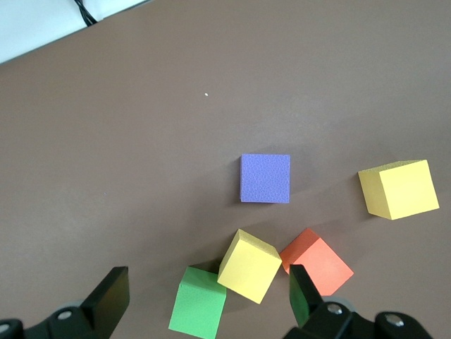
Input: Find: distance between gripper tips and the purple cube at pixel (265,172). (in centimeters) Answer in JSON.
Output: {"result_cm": 19.5}
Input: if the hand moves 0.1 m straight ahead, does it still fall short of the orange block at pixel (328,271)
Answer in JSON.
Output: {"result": true}
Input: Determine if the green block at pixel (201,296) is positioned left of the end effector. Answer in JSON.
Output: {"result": true}
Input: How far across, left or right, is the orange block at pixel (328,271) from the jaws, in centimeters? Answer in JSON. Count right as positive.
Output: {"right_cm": 13.9}
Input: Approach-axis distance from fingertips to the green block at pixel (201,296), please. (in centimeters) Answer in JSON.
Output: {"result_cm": 16.6}
